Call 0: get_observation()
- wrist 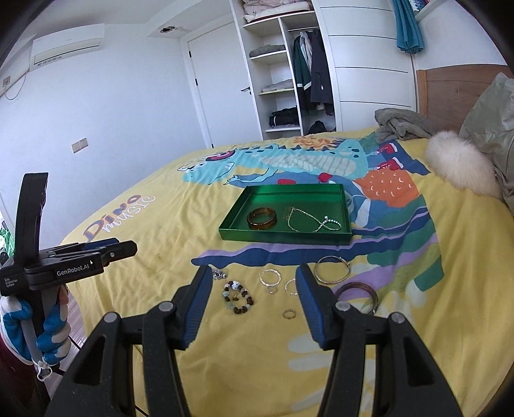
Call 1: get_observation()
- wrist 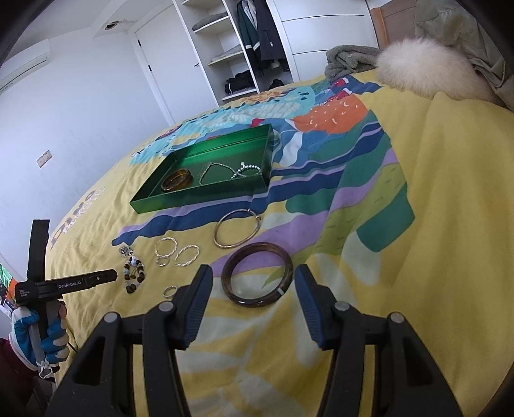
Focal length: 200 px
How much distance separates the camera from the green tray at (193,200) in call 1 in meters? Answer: 0.337 metres
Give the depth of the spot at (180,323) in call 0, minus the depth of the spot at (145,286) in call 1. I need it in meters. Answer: -0.168 metres
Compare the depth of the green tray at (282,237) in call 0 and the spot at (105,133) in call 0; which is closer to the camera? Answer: the green tray at (282,237) in call 0
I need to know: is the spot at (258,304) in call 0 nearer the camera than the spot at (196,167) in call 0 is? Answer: yes
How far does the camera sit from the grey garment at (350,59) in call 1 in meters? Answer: 0.479 metres
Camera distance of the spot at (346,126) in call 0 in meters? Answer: 1.399 metres
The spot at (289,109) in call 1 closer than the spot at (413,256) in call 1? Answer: no
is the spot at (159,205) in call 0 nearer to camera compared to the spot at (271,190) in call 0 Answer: no
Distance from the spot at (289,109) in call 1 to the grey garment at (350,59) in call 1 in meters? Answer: 0.340 metres
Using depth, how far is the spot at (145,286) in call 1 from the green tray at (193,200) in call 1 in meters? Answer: 0.169 metres
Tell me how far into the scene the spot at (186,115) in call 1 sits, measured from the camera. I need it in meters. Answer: 2.285 metres
